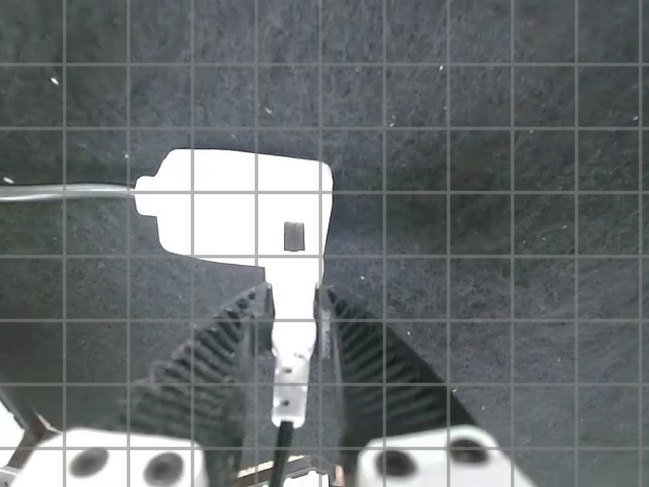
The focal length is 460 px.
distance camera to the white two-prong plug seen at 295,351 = 12.1 cm
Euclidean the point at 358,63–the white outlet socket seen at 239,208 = 5.1 cm
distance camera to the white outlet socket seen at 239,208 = 13.1 cm
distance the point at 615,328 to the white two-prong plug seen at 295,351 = 12.6 cm
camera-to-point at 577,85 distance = 12.0 cm
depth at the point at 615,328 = 17.1 cm
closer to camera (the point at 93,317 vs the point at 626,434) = The point at 93,317
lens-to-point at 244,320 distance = 11.2 cm
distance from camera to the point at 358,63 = 11.9 cm
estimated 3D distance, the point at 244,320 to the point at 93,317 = 9.8 cm
